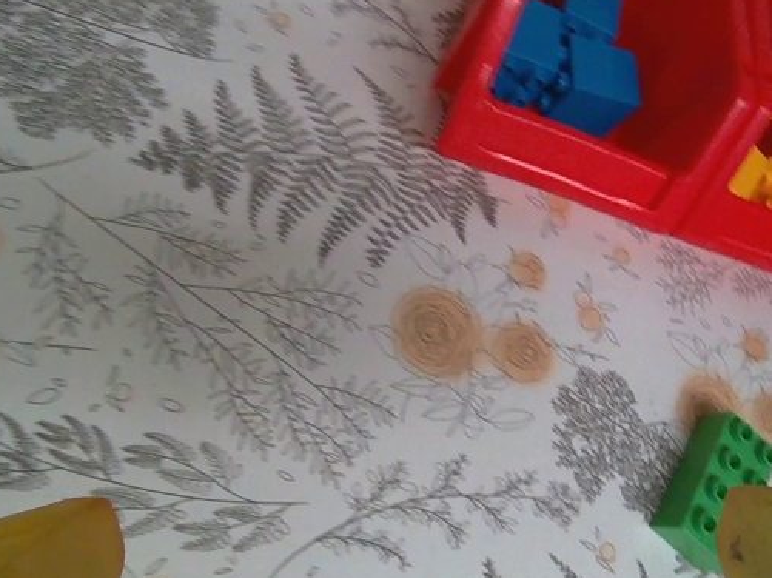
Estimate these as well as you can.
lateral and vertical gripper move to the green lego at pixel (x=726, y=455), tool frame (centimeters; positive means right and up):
[13.6, -10.1]
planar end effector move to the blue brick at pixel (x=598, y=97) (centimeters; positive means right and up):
[8.9, 3.5]
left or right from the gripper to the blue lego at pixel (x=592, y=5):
right
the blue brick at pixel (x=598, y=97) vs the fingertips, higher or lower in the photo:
higher
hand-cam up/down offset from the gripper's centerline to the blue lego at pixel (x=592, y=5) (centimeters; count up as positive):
7.6
